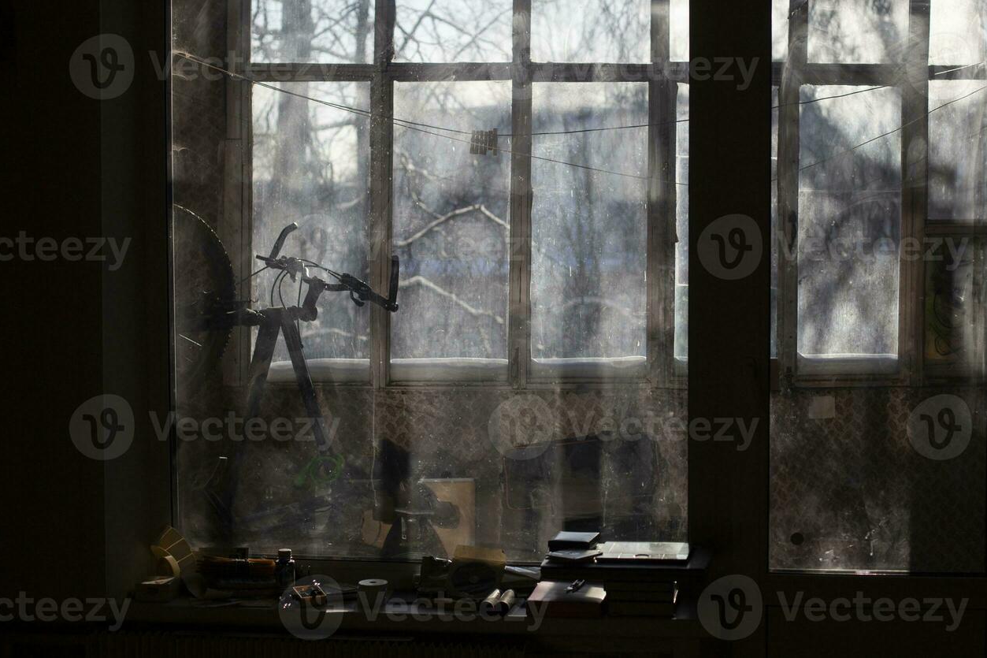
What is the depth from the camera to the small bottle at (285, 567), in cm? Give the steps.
Edge pixels: (283, 548), (283, 590)
Actual size across the line of sight ≈ 11.2 cm
Size in pixels = 590 − 548 = 42 px
Focal length ≈ 850 px
Depth = focal length × actual size ÷ size in pixels = 850 × 11.2 ÷ 42 = 226.7 cm
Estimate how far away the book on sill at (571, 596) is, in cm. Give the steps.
Edge pixels: (527, 598), (605, 598)
Actual size across the line of sight ≈ 18.7 cm
Size in pixels = 605 − 527 = 78 px
Depth = focal length × actual size ÷ size in pixels = 850 × 18.7 ÷ 78 = 203.8 cm
